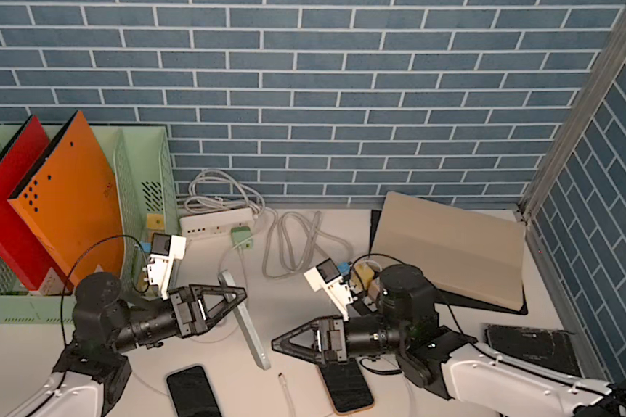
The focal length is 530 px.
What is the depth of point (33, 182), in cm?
83.8
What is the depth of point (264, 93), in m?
1.04
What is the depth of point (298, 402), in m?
0.93
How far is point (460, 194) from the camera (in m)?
1.26
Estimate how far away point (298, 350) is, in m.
0.72
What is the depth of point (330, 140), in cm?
113.0
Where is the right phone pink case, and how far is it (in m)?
(345, 381), 0.943 m
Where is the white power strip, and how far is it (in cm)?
(220, 225), 115.9 cm
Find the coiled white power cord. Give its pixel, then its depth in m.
(290, 242), 1.178 m
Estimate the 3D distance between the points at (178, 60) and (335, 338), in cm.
60.0
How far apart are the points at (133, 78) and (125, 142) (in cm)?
12.7
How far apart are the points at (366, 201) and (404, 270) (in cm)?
58.0
